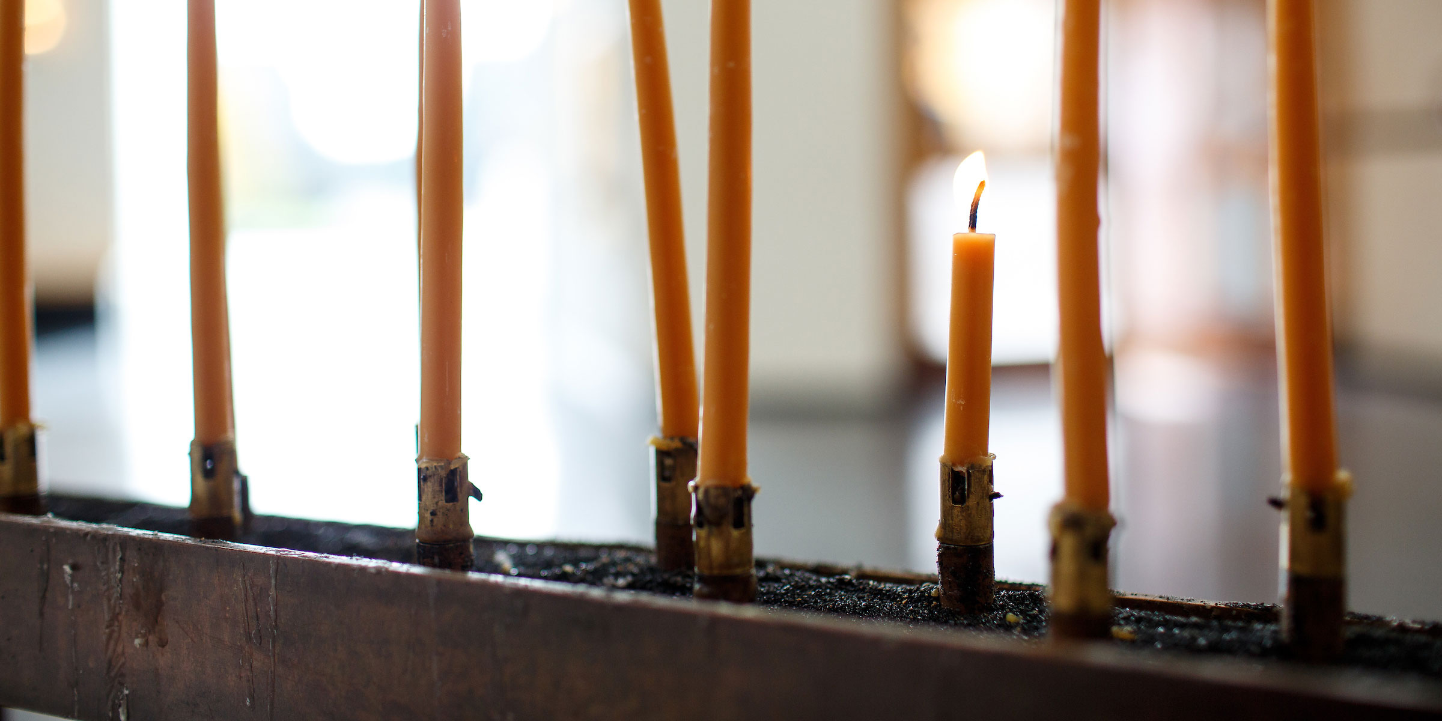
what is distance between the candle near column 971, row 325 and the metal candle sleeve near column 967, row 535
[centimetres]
Estimated: 4.9 centimetres.

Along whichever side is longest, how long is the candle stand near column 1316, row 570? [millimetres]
Best guess, 36 millimetres.

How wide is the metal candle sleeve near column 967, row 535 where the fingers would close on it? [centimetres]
1.3 centimetres wide.

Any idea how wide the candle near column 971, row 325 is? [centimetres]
roughly 0.8 centimetres

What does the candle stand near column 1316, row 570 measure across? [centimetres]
Close to 1.1 centimetres.

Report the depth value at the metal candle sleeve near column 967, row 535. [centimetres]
Around 26.3 centimetres.

